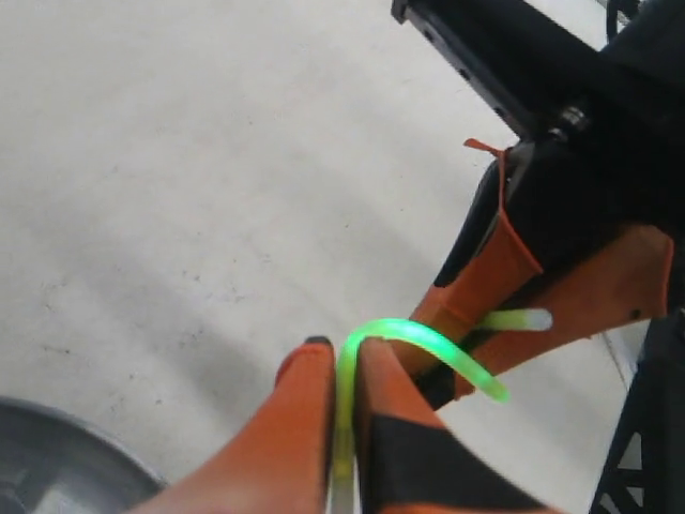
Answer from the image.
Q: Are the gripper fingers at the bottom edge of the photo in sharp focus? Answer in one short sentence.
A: No, they look blurry.
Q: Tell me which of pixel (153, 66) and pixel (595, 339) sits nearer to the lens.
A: Pixel (153, 66) is in front.
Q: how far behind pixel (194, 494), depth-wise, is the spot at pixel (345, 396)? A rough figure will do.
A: 4 centimetres, approximately.
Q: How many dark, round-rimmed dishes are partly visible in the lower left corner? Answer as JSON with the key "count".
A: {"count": 1}
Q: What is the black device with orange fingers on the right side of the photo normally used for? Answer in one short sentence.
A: It is used to grip and move objects.
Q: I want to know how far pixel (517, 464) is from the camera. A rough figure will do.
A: Its depth is about 34 centimetres.
